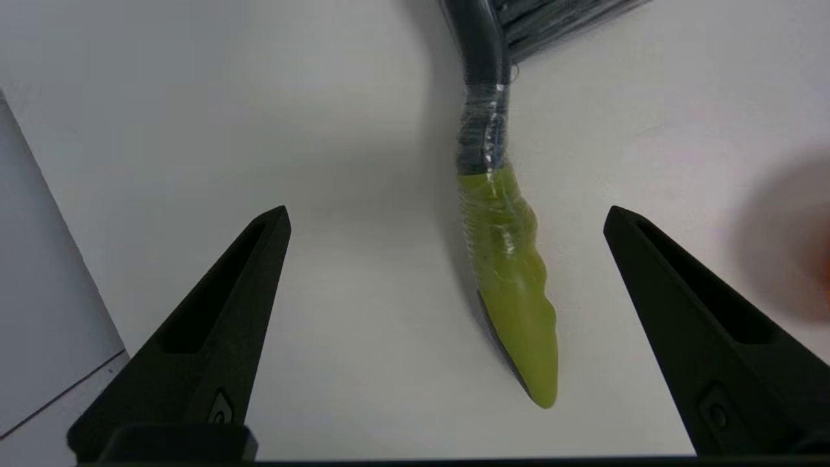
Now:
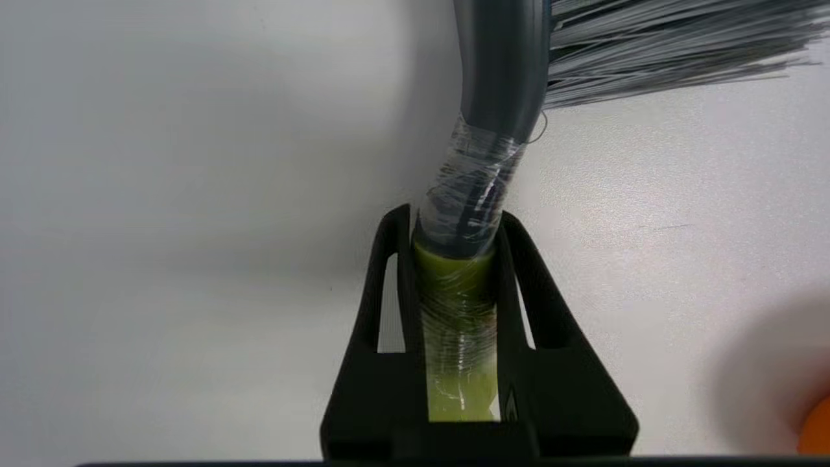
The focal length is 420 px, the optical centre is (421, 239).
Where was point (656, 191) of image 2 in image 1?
[633, 105]
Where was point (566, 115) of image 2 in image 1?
[547, 68]
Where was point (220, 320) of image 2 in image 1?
[337, 274]
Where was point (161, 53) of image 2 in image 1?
[276, 98]
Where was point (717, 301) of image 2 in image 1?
[715, 183]
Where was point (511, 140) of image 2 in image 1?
[497, 85]
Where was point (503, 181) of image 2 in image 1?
[500, 114]
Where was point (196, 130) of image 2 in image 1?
[303, 141]
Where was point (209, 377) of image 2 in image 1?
[336, 320]
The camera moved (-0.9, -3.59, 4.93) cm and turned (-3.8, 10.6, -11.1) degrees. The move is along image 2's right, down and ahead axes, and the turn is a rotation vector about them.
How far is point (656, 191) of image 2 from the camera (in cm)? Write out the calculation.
In image 1: (633, 105)
Lens distortion: small
Without the rotation = (633, 105) rotated by (3.8, -10.6, 11.1) degrees = (569, 119)
Disparity in x = 569 − 656 = -87 px
Pixels from centre = 569 − 421 = 148 px
Depth = (focal length × move right − pixels from centre × move ahead) ÷ disparity = (420 × (-0.9) − 148 × 4.93) ÷ (-87) = (-378 − 729.64) ÷ (-87) = -1107.64 ÷ (-87) = 12.7 cm
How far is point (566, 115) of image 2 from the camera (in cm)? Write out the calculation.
In image 1: (547, 68)
Lens distortion: small
Without the rotation = (547, 68) rotated by (3.8, -10.6, 11.1) degrees = (501, 63)
Disparity in x = 501 − 566 = -65 px
Pixels from centre = 501 − 421 = 80 px
Depth = (focal length × move right − pixels from centre × move ahead) ÷ disparity = (420 × (-0.9) − 80 × 4.93) ÷ (-65) = (-378 − 394.4) ÷ (-65) = -772.4 ÷ (-65) = 11.9 cm
